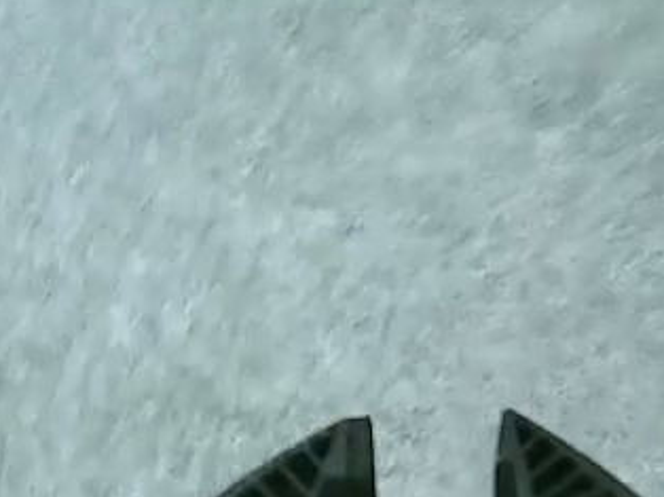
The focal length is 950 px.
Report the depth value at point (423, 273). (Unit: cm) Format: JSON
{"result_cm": 24.4}

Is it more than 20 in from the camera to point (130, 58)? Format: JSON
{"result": false}

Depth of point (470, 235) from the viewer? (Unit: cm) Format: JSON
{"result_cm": 23.9}

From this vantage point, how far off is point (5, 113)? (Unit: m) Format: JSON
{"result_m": 0.338}

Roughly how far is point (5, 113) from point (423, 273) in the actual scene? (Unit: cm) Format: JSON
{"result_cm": 17.1}

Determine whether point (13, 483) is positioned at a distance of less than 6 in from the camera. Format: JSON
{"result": false}

